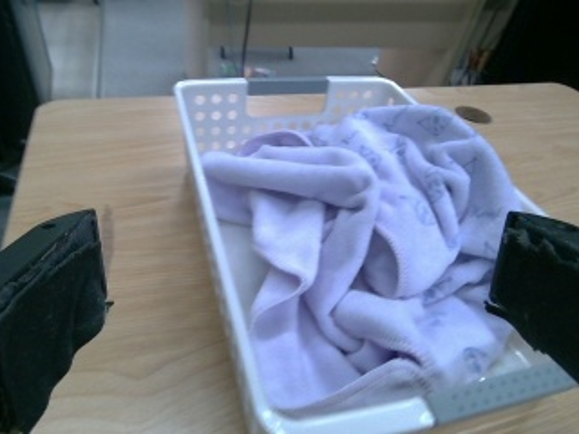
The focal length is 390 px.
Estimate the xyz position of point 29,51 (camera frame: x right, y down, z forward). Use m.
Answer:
(-0.879, -0.562, 1.253)

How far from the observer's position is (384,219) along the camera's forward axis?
0.256 metres

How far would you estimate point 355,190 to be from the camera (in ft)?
0.854

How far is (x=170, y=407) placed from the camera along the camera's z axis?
0.690 ft

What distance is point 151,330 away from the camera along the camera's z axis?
0.795 feet

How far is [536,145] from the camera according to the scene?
521 millimetres

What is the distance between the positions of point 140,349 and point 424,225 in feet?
0.640

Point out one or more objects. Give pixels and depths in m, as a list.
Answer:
- towel (362, 237): 0.247 m
- basket (203, 118): 0.339 m

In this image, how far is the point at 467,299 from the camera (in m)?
0.276

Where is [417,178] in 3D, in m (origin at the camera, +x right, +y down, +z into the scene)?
(0.090, -0.028, 0.288)

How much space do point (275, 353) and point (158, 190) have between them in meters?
0.182

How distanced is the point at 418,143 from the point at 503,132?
0.287 meters

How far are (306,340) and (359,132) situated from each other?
0.167 m

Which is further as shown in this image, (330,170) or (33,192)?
(33,192)

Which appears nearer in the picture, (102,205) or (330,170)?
(330,170)

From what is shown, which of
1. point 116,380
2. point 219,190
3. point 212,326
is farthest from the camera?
point 219,190

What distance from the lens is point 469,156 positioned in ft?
0.935

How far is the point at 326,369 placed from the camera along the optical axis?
0.237 metres
